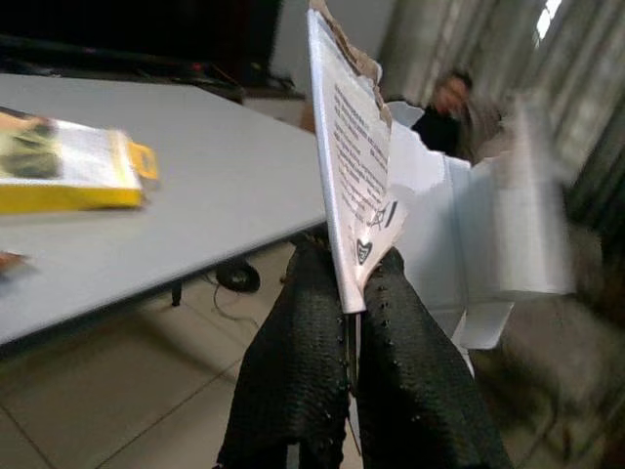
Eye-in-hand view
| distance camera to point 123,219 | 41 cm. |
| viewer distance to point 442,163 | 15 cm. |
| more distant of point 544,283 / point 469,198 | Point 469,198. |
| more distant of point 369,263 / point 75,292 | Point 75,292. |
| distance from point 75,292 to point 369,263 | 29 cm. |
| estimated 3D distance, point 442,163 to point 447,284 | 5 cm. |
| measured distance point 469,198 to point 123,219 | 36 cm. |
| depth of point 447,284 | 14 cm. |
